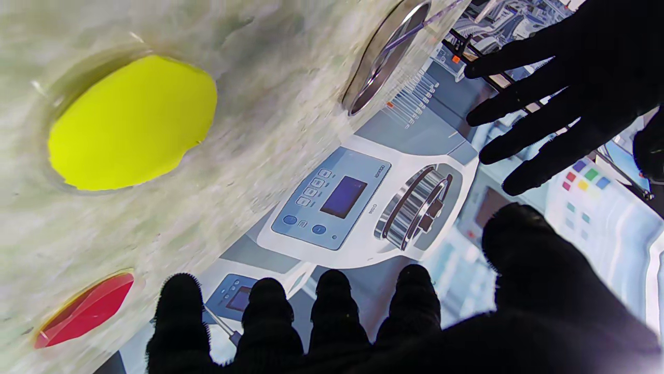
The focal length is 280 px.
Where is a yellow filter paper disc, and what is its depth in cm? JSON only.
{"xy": [123, 135], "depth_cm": 13.3}
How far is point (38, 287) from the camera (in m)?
0.174
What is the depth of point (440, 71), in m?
1.146
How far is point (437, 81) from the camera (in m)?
1.117
